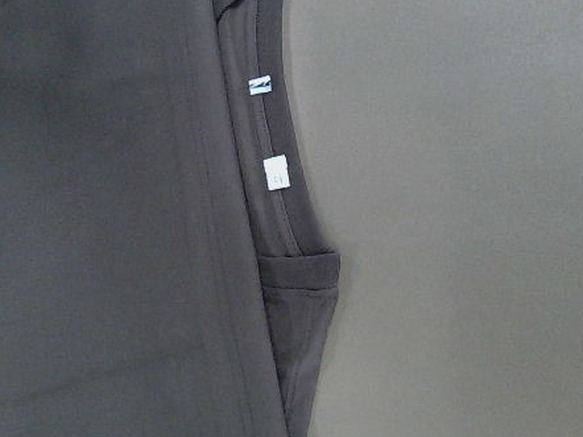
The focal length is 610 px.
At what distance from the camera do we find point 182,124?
37.6 cm

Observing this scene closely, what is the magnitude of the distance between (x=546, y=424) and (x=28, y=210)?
34.1cm

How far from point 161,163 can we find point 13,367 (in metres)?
0.168

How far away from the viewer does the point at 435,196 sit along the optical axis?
31.5cm

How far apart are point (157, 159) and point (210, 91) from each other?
0.172 feet

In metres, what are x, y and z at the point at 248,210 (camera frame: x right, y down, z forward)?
(-0.025, -0.004, 0.352)

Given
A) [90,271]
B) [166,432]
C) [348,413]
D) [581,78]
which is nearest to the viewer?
[581,78]

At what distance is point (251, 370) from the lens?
1.106 ft

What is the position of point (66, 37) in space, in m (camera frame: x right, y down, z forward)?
(-0.153, -0.123, 0.425)

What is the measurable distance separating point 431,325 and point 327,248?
69mm

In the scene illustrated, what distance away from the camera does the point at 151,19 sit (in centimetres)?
39.9

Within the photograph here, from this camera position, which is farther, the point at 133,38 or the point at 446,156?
the point at 133,38

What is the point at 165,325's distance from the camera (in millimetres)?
365

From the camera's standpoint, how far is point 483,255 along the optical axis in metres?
0.302

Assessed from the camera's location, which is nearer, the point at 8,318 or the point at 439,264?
the point at 439,264

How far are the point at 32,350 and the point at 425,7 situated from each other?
0.318 meters

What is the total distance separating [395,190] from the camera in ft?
1.061

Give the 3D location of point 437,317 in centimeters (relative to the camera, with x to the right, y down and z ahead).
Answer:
(7.4, 5.0, 30.7)

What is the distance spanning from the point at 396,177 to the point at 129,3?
217 mm

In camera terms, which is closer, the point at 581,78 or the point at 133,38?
the point at 581,78

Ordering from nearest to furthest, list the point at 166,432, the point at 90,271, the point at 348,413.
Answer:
the point at 348,413 < the point at 166,432 < the point at 90,271

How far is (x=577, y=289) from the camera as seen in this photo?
28.3 cm

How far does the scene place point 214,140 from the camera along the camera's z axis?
0.365 m
